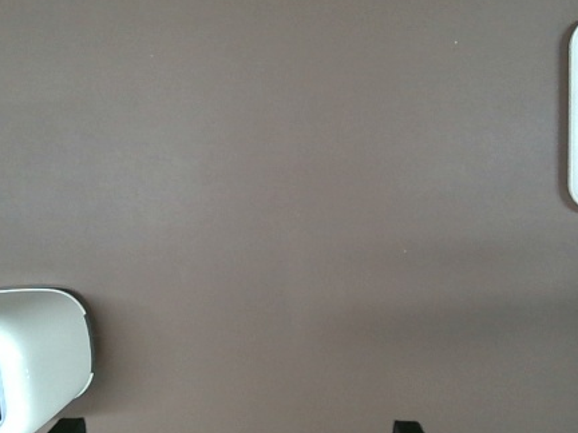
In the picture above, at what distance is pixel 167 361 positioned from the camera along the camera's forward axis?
0.60 meters

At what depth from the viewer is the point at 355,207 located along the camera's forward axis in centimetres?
60.6

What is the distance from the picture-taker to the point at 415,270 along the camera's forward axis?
1.995 feet

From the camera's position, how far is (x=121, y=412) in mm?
599

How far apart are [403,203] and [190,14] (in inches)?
12.79

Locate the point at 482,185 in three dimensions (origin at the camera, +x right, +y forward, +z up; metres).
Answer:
(0.223, 0.610, 0.035)

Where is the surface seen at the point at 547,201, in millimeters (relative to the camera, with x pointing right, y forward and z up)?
(300, 612, 17)

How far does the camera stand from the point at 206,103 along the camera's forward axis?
0.60 m

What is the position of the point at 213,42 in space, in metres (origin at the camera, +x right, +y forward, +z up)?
(-0.086, 0.601, 0.197)

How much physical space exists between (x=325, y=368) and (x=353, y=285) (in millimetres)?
104

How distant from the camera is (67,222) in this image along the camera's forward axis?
1.958 ft

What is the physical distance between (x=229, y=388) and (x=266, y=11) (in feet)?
1.44

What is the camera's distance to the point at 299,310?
0.60 metres

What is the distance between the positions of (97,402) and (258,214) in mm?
299

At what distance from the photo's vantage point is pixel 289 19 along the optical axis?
0.60 m

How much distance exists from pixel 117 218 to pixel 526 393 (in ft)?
1.73

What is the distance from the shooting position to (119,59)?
0.60m

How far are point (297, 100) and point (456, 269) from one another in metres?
0.27
